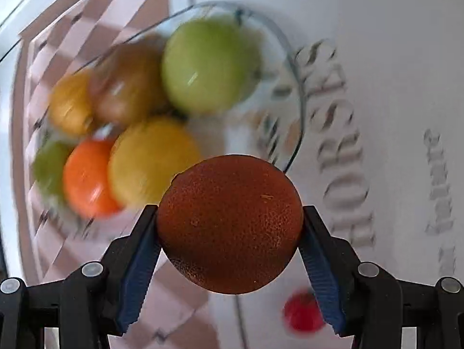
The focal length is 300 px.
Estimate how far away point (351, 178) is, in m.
0.176
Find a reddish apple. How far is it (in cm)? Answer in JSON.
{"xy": [128, 83], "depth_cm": 18.0}
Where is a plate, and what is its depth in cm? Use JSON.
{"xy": [290, 102], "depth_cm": 17.3}
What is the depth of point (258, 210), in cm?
8.9
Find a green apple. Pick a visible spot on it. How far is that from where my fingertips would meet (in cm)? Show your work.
Where the fingertips would meet: at (231, 217), depth ≈ 12.9 cm
Green apple: at (210, 66), depth ≈ 16.3 cm
Ahead = object depth − fingertip depth = 16.3 − 12.9 = 3.4 cm
Right of the fingertips ≈ -1.2 cm
Down from the fingertips ≈ -7.5 cm
Straight-line distance = √(ahead² + right² + down²) = √(3.4² + (-1.2)² + (-7.5)²) = 8.3 cm
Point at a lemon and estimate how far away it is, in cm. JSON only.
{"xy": [151, 159], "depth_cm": 16.2}
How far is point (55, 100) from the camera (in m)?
0.215
